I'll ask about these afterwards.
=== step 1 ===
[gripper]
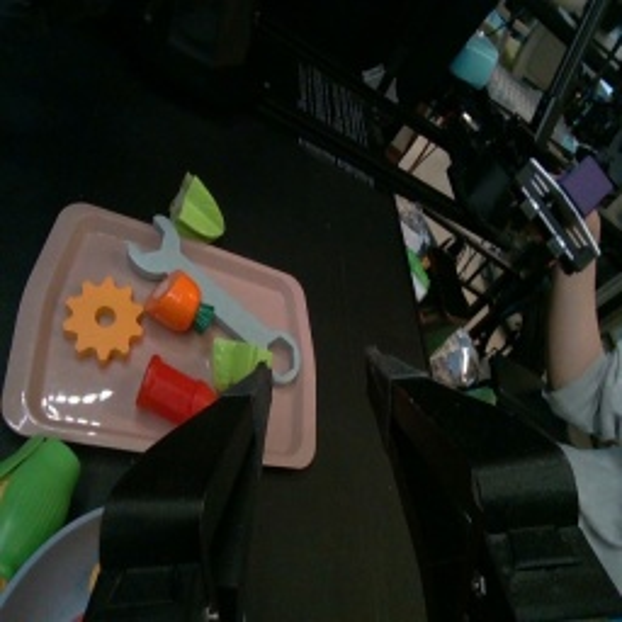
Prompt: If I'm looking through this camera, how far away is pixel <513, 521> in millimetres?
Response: 71 mm

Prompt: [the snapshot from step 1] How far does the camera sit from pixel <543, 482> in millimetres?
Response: 72 mm

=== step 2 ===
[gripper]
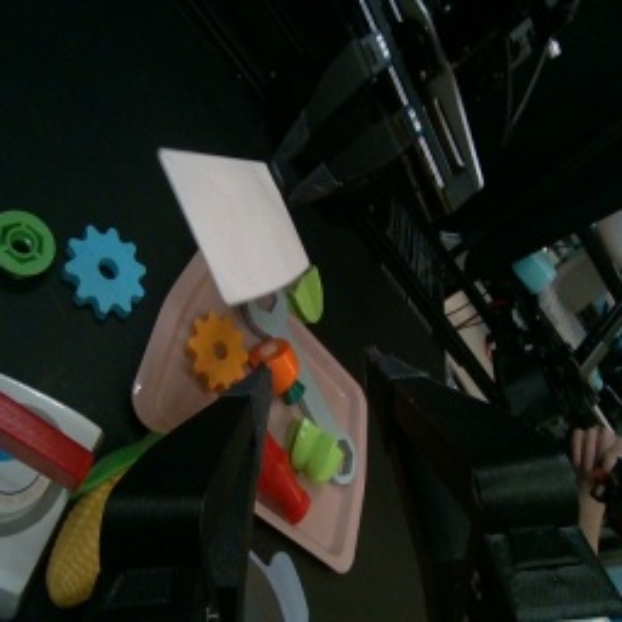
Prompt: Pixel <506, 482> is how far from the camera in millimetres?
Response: 72 mm

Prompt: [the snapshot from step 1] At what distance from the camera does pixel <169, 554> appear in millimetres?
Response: 69 mm

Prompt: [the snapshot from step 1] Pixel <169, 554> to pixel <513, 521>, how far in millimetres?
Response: 64 mm

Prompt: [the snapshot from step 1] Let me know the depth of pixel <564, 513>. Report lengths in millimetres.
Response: 72 mm

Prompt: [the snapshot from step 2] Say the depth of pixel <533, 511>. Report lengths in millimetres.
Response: 72 mm

